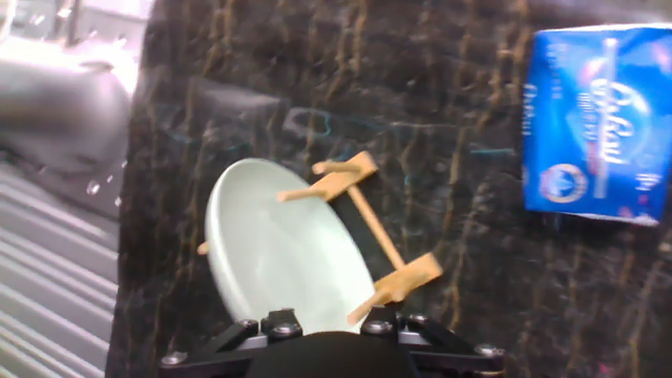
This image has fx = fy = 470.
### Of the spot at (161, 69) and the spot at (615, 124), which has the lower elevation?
The spot at (161, 69)

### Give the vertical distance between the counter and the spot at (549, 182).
About 0.045 metres

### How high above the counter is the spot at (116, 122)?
About 0.023 metres

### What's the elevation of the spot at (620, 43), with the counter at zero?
About 0.048 metres

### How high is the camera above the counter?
About 0.443 metres

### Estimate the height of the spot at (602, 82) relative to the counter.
About 0.050 metres

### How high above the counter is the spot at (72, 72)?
About 0.068 metres

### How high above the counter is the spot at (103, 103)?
About 0.039 metres

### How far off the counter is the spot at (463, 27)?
About 0.000 metres

